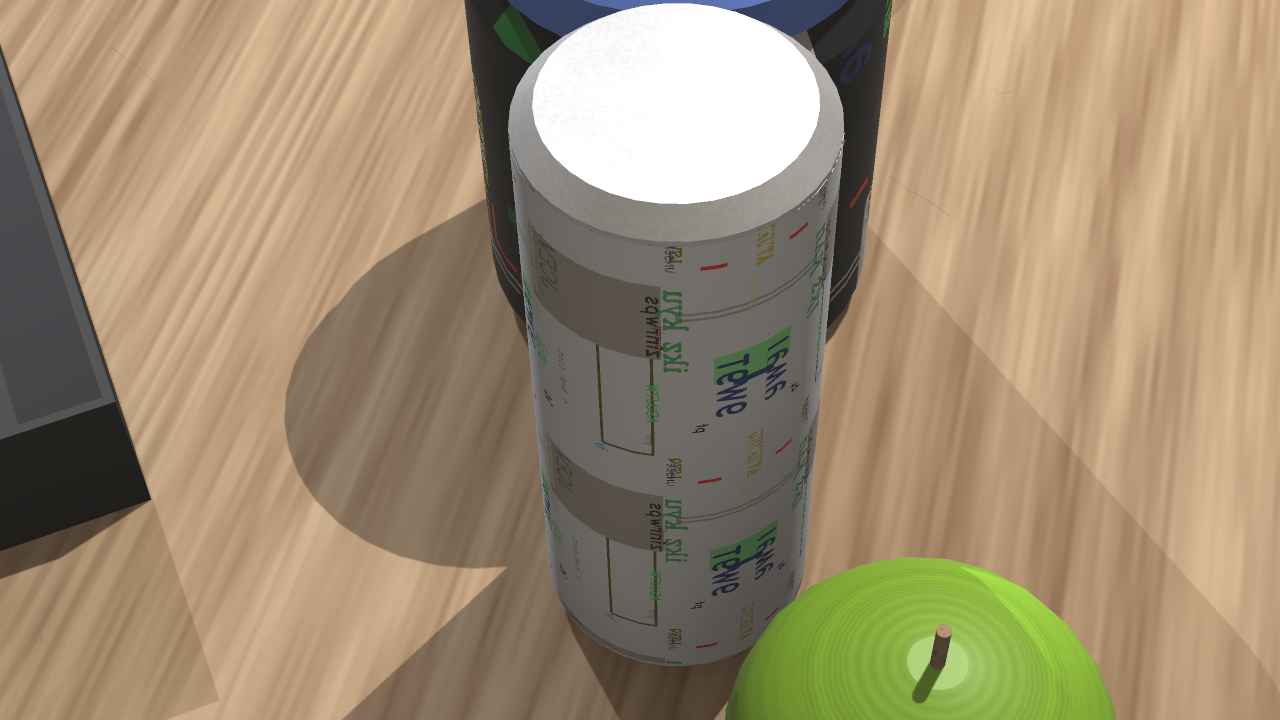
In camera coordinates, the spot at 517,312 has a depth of 44.6 cm.
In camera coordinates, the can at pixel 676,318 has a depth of 30.7 cm.
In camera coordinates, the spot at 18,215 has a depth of 47.3 cm.
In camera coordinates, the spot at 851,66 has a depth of 38.1 cm.
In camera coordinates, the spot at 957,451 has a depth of 42.8 cm.
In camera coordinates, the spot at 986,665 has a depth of 32.3 cm.
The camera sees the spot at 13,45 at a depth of 51.5 cm.
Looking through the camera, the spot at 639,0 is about 35.5 cm away.
